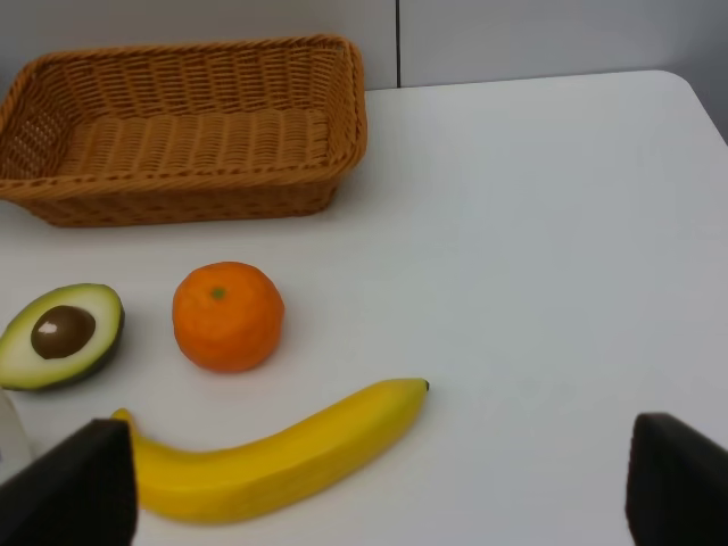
Question: If we drive the gripper forward 0.2 m, do the fingertips stop short of the point where they'd be even with the avocado? (Y/N)
Answer: Y.

Question: Going by the photo, to move the avocado to where the banana is, would you go right or left?
Answer: right

Question: which way does the banana move in the image to get to the orange at pixel (229, 307), up or down?
Answer: up

Question: Relative to the photo, should the banana be pushed down or up so it arrives at the avocado?
Answer: up

Question: So in this shot, is the orange at pixel (229, 307) right or left of the avocado?
Answer: right

